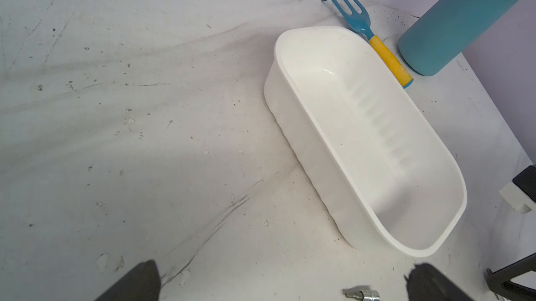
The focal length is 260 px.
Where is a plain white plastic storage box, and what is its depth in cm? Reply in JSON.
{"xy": [377, 161], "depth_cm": 34.2}
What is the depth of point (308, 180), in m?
0.282
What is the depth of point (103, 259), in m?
0.179
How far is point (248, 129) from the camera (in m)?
0.279
